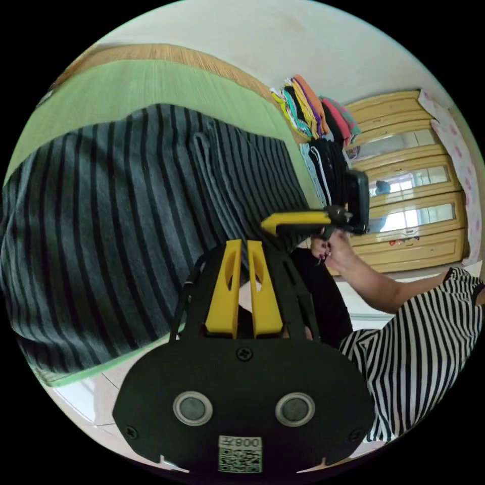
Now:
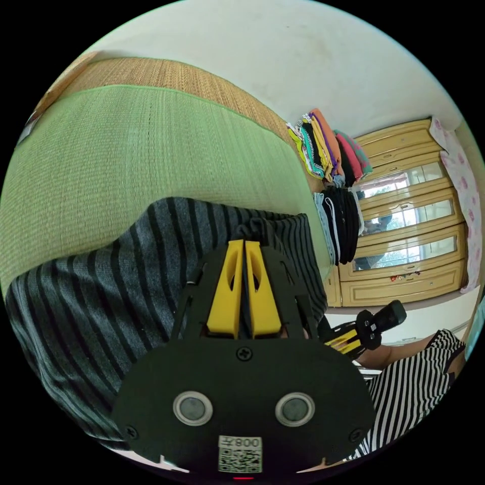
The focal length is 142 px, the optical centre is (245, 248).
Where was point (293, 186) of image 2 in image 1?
[274, 131]
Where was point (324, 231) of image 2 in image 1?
[312, 178]
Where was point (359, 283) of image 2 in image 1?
[358, 248]
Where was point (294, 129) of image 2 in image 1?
[277, 92]
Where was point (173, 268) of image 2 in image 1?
[152, 138]
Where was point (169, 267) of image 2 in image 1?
[150, 136]
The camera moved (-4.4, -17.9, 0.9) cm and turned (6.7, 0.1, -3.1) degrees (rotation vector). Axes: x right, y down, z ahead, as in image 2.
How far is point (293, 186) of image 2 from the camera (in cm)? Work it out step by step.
Same point in image 1: (274, 131)
Lens distortion: too large to triangulate
Depth by eye ≈ 51.9 cm
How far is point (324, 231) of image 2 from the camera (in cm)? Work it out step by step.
Same point in image 1: (312, 178)
Lens distortion: too large to triangulate
Depth by eye ≈ 67.8 cm
